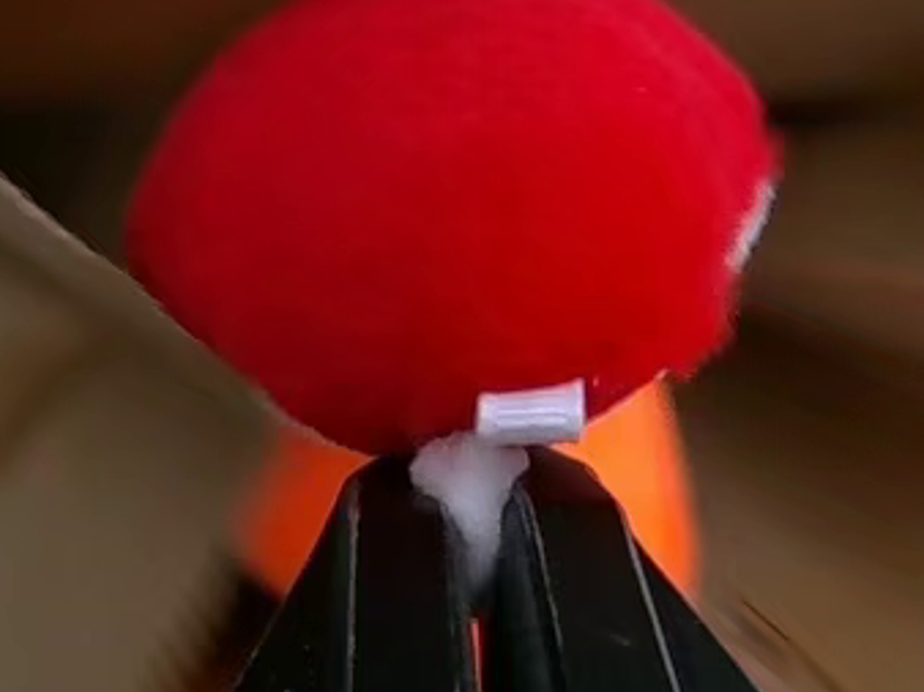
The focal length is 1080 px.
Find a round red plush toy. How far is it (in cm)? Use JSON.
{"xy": [446, 179], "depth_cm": 8.3}
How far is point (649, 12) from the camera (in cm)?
9.3
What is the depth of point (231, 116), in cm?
9.4
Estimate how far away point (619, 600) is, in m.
0.070
